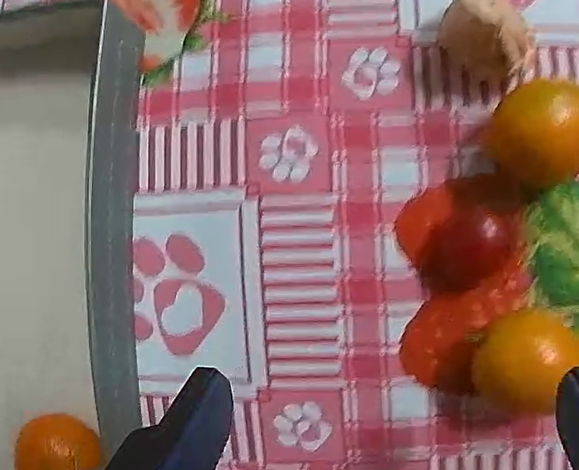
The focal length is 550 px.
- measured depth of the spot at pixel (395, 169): 17.8 cm
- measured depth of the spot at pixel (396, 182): 17.7 cm
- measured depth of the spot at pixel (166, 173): 19.4 cm
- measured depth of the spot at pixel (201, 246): 19.0 cm
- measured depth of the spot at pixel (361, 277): 17.9 cm
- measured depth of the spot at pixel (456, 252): 15.9 cm
